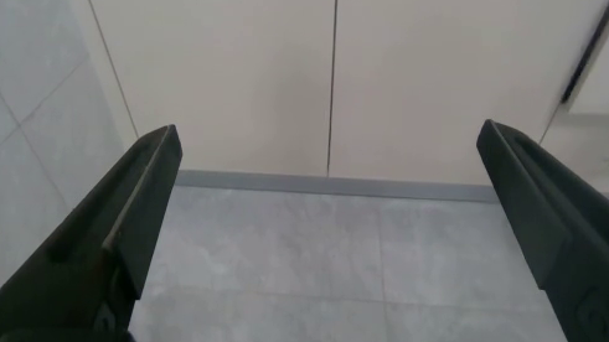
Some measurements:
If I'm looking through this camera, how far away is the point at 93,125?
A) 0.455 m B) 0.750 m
B
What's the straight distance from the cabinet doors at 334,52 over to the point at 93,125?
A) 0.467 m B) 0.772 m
A
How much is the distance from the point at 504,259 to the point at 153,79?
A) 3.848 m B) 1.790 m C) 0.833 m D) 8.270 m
C
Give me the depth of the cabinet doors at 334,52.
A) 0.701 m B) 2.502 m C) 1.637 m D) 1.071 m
A
